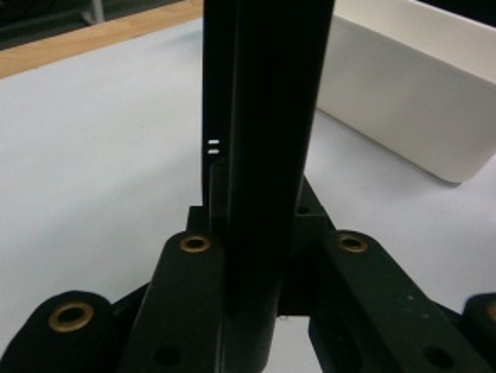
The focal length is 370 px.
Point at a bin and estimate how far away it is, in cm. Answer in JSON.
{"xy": [451, 98], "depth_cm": 26.7}
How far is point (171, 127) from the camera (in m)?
0.332
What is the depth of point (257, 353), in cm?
8.8
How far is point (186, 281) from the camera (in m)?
0.065
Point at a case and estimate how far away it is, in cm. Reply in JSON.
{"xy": [265, 73], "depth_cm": 5.4}
